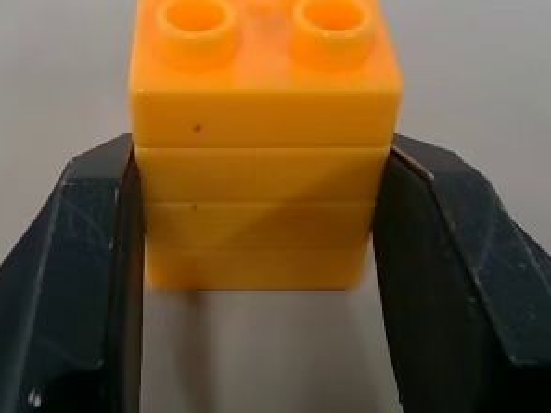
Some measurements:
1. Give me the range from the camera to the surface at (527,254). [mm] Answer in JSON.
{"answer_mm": 76}
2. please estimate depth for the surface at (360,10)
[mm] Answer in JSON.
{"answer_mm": 85}
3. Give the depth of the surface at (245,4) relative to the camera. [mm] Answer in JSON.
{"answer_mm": 92}
